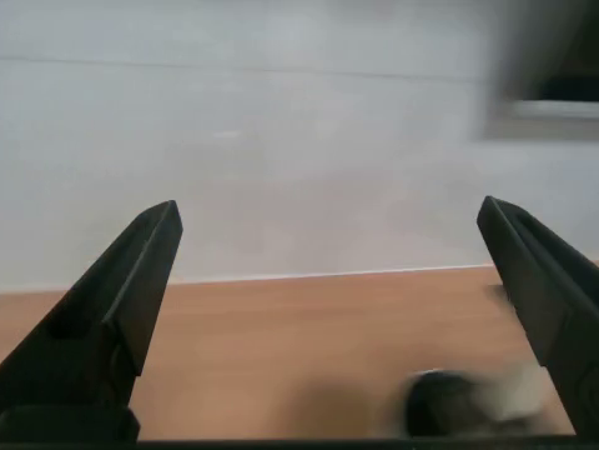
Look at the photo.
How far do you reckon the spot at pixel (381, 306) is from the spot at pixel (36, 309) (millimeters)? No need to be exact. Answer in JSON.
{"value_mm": 608}
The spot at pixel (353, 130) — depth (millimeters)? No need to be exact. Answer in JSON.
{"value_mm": 719}
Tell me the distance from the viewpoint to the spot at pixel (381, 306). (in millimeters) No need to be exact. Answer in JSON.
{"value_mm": 788}
